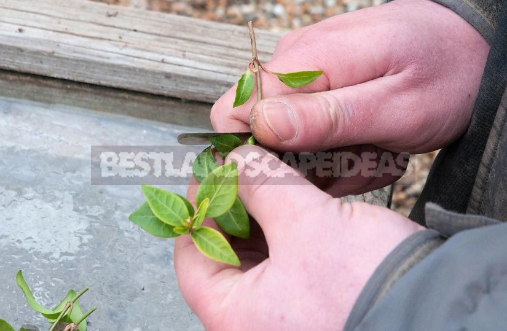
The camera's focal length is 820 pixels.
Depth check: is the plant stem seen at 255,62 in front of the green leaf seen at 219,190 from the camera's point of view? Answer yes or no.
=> no
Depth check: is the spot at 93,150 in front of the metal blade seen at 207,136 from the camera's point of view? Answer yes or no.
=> no
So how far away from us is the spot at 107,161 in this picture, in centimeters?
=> 51.1 cm
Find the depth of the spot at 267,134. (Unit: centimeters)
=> 37.6 cm
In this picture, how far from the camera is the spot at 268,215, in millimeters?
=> 335 mm
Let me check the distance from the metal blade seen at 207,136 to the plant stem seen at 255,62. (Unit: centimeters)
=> 4.8 cm
